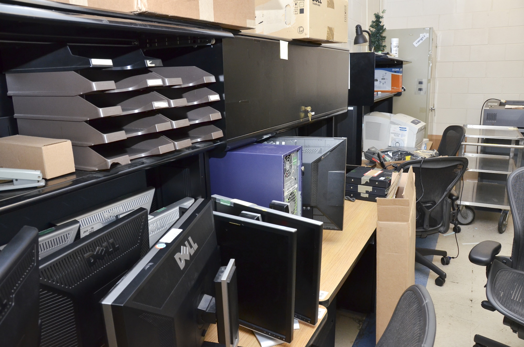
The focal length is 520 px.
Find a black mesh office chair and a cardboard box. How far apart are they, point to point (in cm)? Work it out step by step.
Black mesh office chair: pixel (435, 203), depth ≈ 326.3 cm
Cardboard box: pixel (395, 249), depth ≈ 226.2 cm
Offset in the image plane ≈ 53.4 cm
Depth offset = 326.3 − 226.2 = 100.1 cm
Total distance = √(offset in the image plane² + depth offset²) = √(53.4² + 100.1²) = 113.5 cm
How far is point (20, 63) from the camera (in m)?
1.622
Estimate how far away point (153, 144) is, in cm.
172.5
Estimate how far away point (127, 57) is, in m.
1.782
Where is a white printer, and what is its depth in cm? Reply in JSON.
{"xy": [391, 130], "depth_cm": 413.8}
